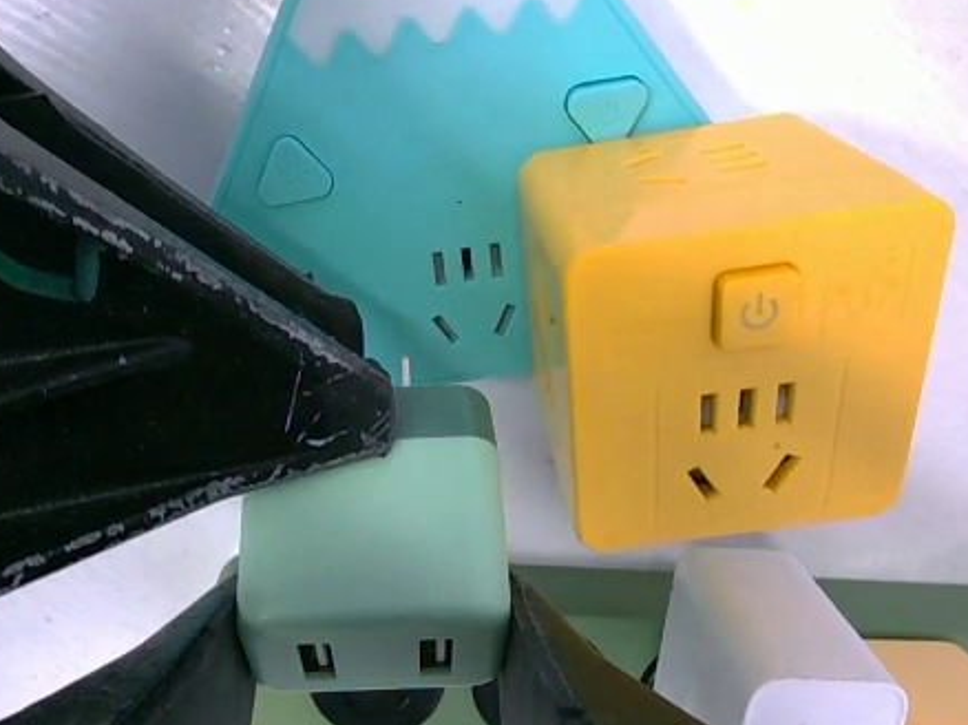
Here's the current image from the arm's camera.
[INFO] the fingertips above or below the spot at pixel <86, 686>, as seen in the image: above
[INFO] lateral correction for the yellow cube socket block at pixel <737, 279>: right
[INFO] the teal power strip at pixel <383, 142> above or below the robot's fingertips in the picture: above
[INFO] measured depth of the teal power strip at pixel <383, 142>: 18 cm
